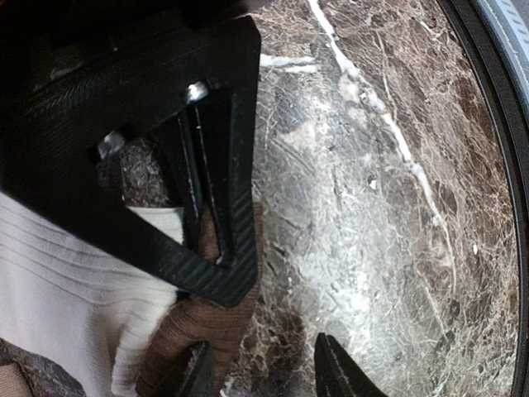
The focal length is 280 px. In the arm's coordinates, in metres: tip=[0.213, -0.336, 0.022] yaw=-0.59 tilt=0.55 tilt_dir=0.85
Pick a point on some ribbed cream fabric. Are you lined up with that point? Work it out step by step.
Ribbed cream fabric: at (78, 308)
Spot straight below the gripper: (261, 339)
Offset right in the picture ≈ -0.072 m
Offset up in the picture ≈ 0.012 m
Picture right, in the arm's axes = (cos(yaw), sin(yaw)) = (cos(-0.59), sin(-0.59)) = (0.831, -0.556)
Picture up, in the arm's axes = (-sin(yaw), cos(yaw)) = (0.556, 0.831)
Move = offset right × picture right + offset up × picture up = -0.072 × (0.831, -0.556) + 0.012 × (0.556, 0.831) = (-0.053, 0.050) m
Target = tip + move = (0.213, -0.336) + (-0.053, 0.050) = (0.160, -0.286) m
Distance to move = √((-0.053)² + 0.050²) = 0.073 m
Lined up (within 0.02 m)? 0.073 ≥ 0.02, so no
